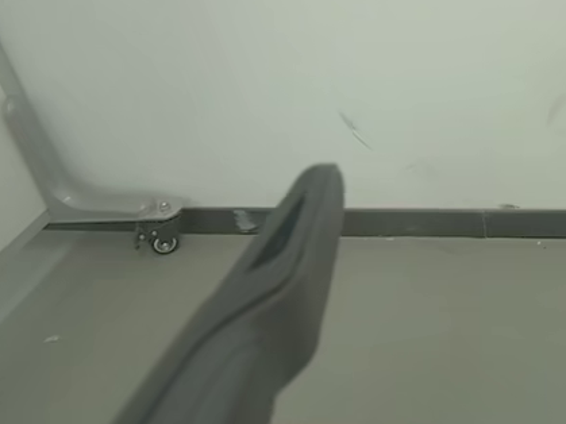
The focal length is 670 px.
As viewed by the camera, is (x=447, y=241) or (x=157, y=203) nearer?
(x=447, y=241)

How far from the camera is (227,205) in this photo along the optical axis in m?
1.050

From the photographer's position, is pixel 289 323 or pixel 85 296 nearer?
pixel 289 323

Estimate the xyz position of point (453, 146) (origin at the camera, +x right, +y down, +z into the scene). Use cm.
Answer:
(21.7, -8.6, 84.1)

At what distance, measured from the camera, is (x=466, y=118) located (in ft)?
2.658

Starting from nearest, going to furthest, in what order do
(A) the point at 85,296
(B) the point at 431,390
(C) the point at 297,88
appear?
(B) the point at 431,390
(C) the point at 297,88
(A) the point at 85,296

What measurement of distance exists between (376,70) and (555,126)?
23.1cm

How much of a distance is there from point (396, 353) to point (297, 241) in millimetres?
726

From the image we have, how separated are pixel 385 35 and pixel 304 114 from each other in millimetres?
165

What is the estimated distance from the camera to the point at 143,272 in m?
1.054

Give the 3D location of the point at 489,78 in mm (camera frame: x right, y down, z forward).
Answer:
(243, -161, 769)

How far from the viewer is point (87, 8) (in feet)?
3.078

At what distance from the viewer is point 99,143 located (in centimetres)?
106.9

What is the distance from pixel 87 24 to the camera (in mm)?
951

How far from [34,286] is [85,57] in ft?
1.146

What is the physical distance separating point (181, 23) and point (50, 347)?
18.02 inches

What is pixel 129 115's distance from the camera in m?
1.015

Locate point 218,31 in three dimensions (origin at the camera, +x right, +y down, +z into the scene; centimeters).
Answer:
(-7.7, -22.7, 88.1)

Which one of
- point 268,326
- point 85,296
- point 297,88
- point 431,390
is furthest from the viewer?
point 85,296

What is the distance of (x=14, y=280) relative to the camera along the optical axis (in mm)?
1058

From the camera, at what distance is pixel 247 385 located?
3.17 inches

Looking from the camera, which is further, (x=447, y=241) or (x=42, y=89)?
(x=42, y=89)

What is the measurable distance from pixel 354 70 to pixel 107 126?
39.5cm
